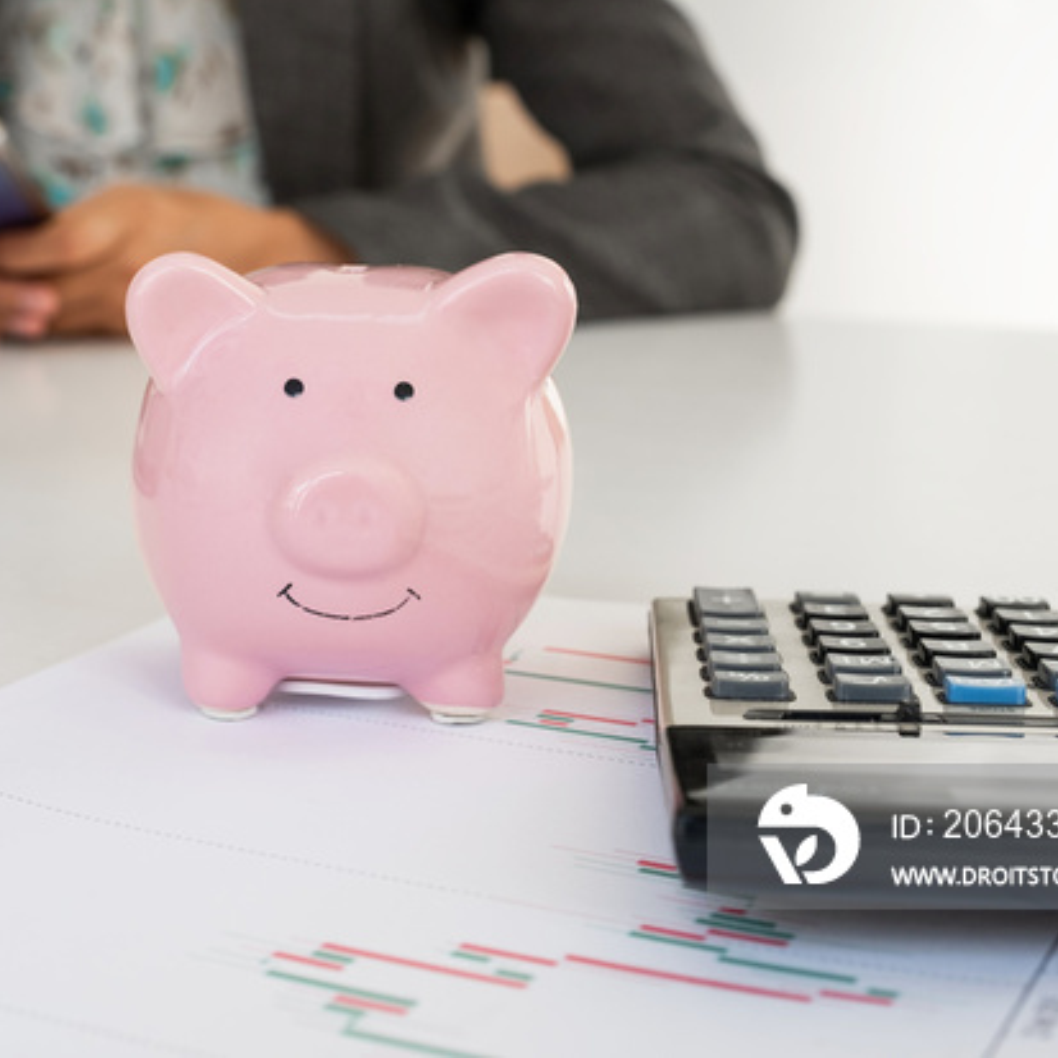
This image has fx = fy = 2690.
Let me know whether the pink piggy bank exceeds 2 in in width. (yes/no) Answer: Yes.
